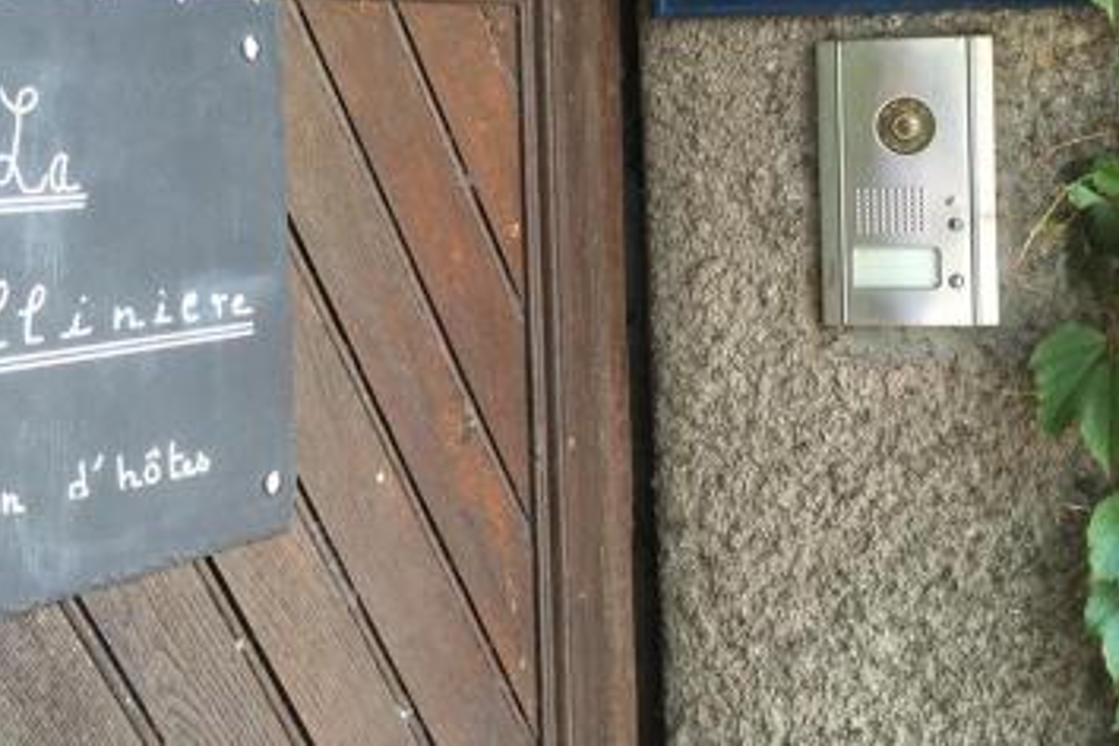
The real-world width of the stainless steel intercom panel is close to 11 cm.
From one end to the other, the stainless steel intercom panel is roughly 18 cm.
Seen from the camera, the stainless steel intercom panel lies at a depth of 180 cm.
